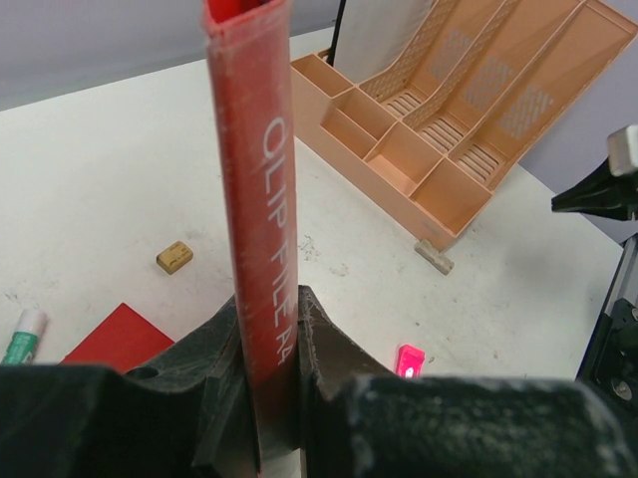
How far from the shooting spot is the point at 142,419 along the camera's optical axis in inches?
1.69

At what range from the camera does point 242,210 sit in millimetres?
69

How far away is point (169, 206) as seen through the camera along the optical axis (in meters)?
0.488

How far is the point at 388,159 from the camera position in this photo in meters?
0.658

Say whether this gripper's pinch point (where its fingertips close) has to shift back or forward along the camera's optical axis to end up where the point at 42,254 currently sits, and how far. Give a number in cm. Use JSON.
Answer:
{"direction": "forward", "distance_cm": 25.1}

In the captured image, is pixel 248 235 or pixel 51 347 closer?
pixel 248 235

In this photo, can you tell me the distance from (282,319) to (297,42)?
826mm

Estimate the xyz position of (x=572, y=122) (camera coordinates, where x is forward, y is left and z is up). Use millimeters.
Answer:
(812, -462, 212)

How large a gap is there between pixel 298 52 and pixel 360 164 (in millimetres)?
314

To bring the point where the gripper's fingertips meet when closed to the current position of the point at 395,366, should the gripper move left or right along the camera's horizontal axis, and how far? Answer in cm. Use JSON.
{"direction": "right", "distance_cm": 9.7}

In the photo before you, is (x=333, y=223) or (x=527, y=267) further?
(x=527, y=267)

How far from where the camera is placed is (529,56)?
2.378ft

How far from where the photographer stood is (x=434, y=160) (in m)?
0.622

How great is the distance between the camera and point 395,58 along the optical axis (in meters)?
0.758

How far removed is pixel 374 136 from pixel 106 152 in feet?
1.236

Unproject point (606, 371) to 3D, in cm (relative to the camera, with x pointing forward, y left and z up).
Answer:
(58.3, -37.8, -17.5)

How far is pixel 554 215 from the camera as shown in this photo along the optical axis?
0.781 m

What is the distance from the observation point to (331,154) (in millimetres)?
634

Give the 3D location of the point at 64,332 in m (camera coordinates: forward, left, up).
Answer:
(0.367, 0.227, -0.083)

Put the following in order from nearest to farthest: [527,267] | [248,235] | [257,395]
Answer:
[248,235]
[257,395]
[527,267]

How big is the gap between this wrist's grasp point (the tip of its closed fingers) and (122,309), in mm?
290

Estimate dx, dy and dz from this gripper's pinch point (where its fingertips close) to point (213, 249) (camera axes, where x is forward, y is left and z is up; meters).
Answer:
(0.329, 0.104, 0.007)

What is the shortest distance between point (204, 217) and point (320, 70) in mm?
313

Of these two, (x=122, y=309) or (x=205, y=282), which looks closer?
(x=122, y=309)

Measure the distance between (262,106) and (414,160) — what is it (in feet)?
1.979

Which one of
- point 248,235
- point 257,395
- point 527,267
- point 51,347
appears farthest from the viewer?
point 527,267

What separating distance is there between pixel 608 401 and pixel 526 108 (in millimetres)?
479
